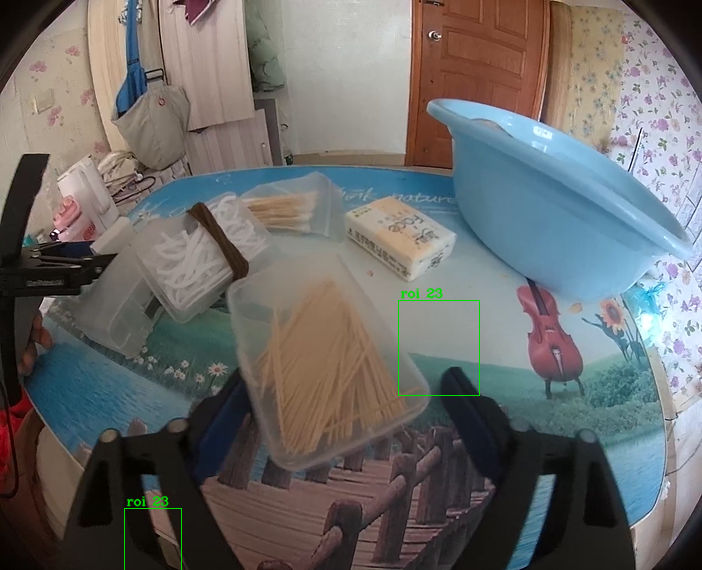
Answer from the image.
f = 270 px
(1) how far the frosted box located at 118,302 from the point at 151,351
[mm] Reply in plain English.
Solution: It comes to 37 mm.
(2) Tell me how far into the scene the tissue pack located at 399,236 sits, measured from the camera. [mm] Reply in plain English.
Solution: About 158 mm from the camera.
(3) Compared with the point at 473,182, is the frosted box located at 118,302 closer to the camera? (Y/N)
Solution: Y
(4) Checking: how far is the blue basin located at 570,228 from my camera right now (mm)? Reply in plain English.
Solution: Estimated at 103 mm.
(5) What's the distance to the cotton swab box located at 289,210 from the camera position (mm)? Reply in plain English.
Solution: 196 mm.
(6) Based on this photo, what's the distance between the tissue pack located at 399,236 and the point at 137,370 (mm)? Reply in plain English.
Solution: Somewhere around 181 mm.
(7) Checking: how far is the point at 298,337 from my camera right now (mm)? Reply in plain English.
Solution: It's 120 mm away.
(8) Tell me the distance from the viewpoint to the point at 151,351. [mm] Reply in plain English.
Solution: 130 mm or so.
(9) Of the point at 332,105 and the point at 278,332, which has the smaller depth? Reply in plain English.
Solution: The nearer one is the point at 278,332.
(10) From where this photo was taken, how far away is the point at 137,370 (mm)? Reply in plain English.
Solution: The point at 137,370 sits about 121 mm away.
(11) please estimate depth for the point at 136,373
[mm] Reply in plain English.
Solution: The camera is 119 mm from the point at 136,373.
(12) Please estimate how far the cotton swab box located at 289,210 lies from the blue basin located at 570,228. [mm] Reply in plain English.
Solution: It comes to 189 mm.
